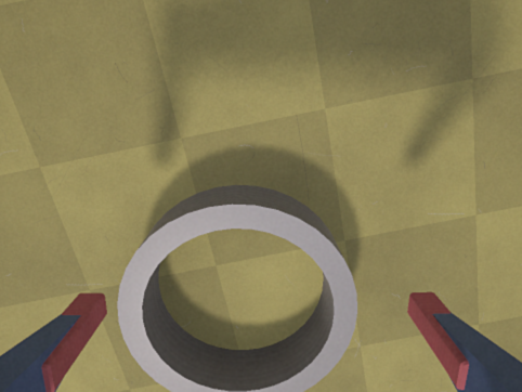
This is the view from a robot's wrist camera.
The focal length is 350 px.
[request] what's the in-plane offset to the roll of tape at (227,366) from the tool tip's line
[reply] 1.5 centimeters left / 6.1 centimeters down
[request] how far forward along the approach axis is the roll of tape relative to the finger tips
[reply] 4.1 centimeters
